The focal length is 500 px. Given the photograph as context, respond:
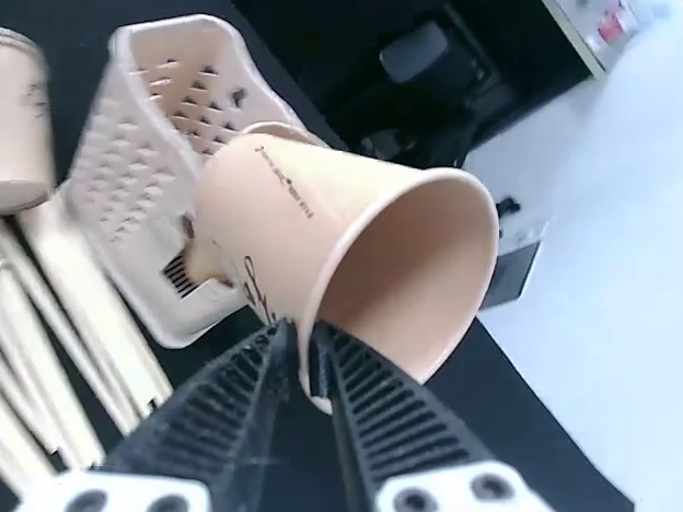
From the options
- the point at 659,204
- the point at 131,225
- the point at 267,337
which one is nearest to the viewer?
the point at 267,337

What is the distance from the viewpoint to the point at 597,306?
3.598 ft

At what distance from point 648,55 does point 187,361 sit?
179.7cm

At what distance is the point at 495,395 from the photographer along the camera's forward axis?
0.538 meters

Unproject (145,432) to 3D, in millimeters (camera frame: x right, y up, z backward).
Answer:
(-36, -32, -90)

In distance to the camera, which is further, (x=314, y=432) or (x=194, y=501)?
(x=314, y=432)

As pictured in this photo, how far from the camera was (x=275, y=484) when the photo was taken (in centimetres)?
36.1

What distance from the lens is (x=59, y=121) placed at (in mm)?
351

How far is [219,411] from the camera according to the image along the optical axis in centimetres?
9.7

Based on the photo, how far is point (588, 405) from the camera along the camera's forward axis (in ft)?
3.121

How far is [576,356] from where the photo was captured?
1.044 metres

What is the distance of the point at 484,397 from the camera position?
0.527 metres

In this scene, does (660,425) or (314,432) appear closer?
(314,432)

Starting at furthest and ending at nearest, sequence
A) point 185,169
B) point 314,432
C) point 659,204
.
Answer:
point 659,204 → point 314,432 → point 185,169

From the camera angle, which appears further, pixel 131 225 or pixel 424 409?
pixel 131 225

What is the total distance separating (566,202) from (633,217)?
0.214m

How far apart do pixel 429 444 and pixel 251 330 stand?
31.2 centimetres

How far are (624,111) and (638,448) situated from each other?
1061 mm

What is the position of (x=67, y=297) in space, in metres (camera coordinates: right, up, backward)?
(-0.176, -0.026, -0.318)

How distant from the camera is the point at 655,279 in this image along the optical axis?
3.448ft

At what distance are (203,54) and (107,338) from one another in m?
0.190

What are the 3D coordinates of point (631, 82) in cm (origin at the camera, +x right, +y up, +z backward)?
(90.4, 54.2, -155.8)

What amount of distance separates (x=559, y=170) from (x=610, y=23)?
0.603 m
